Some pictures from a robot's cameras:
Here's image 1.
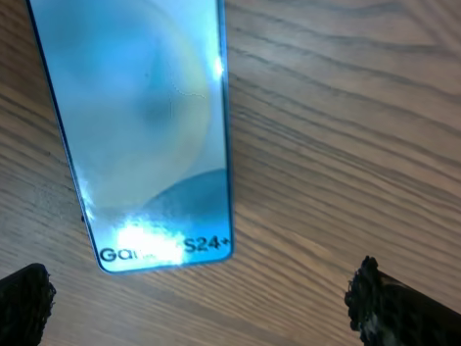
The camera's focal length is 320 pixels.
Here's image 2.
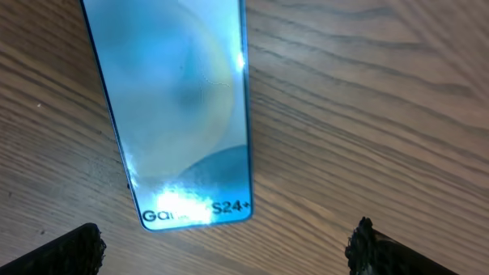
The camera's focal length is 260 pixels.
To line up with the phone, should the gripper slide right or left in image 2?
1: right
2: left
2: left
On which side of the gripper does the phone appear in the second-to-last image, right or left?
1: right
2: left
2: left
